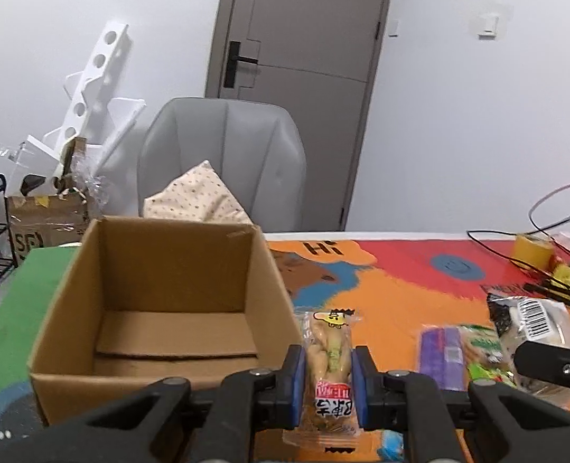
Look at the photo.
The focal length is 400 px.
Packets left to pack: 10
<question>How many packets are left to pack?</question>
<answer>There are 10 packets left to pack.</answer>
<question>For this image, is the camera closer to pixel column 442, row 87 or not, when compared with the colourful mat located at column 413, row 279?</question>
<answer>nope</answer>
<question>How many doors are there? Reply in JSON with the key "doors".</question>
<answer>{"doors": 1}</answer>
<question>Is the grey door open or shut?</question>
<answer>The grey door is shut.</answer>
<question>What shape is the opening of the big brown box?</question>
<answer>It is roughly rectangular.</answer>
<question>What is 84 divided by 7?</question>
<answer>84 divided by 7 is 12.</answer>
